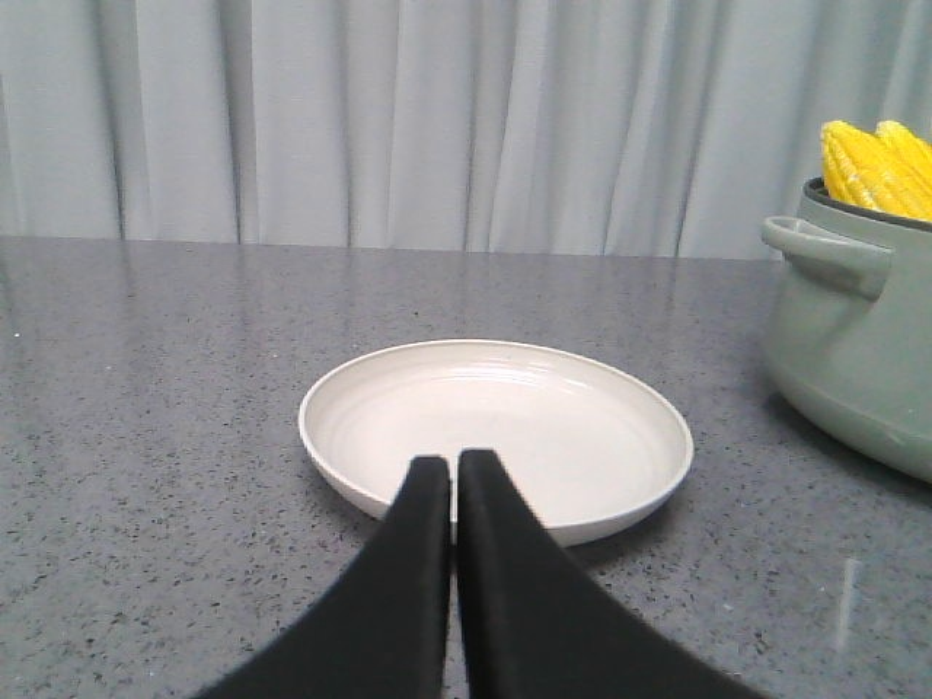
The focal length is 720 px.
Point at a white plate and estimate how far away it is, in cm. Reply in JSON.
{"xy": [497, 430], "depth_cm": 39.7}
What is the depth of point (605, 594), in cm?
7.7
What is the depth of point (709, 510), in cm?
34.6
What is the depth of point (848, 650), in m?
0.27
